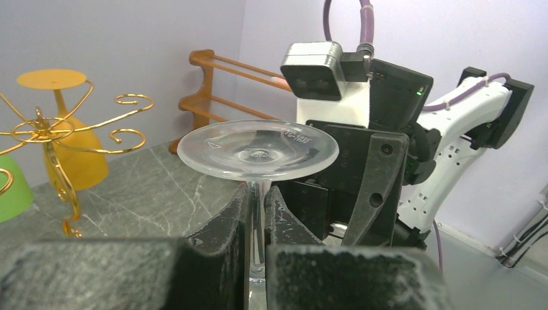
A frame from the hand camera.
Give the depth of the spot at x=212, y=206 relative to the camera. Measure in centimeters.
around 71.3 cm
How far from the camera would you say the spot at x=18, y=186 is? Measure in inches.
around 14.5 in
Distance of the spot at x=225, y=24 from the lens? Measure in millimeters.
around 929 mm
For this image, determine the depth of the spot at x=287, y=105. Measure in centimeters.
around 98.9 cm
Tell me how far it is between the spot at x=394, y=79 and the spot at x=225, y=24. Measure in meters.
around 0.825 m
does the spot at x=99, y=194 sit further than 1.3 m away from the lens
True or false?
false
